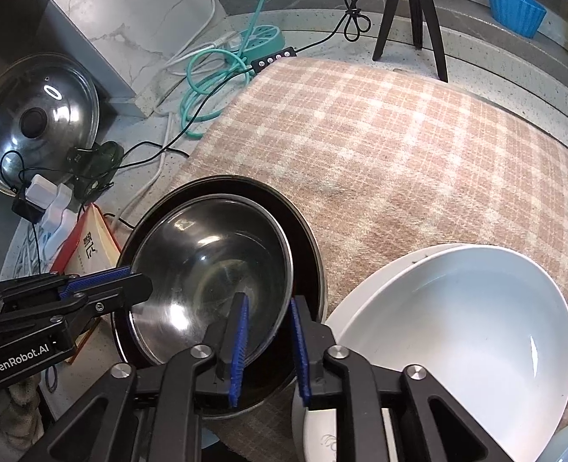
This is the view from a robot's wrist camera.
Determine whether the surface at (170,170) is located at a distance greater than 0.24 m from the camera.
Yes.
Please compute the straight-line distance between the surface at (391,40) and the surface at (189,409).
0.51 m.
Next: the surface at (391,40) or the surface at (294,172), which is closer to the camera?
The surface at (294,172).
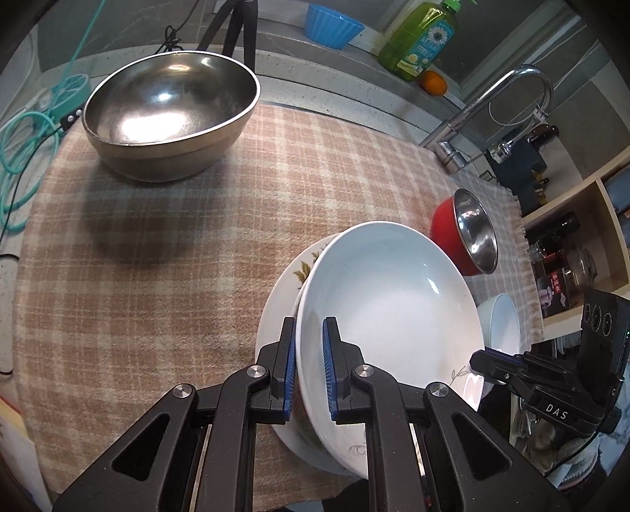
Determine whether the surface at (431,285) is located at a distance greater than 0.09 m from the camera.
Yes.
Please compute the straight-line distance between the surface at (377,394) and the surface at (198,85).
0.26 m.
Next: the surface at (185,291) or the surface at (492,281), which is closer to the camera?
The surface at (185,291).
